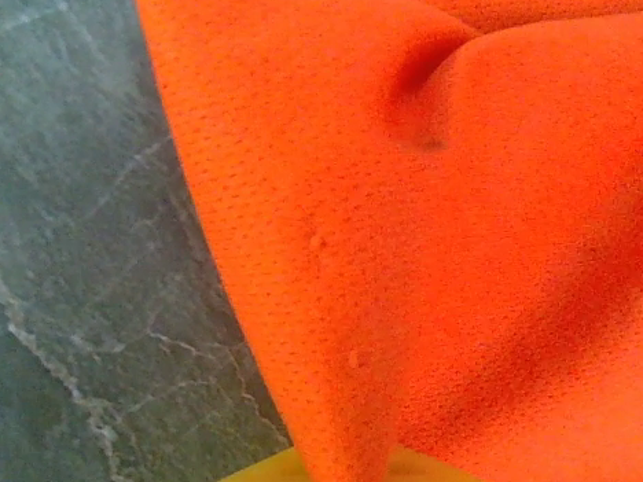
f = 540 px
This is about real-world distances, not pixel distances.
What's the distance between pixel x=399, y=475 and pixel x=87, y=22? 7.9 cm.
please estimate depth for pixel x=399, y=475 7.5 cm.
Pixel x=326, y=206 from pixel x=569, y=10, distance? 6.7 cm.
Next: pixel x=569, y=10 or pixel x=39, y=165, which is closer to the camera? Pixel x=39, y=165.
i need the depth for pixel x=536, y=361 10.3 cm.
Need depth of pixel x=87, y=22 from the camera. 8.0 cm.
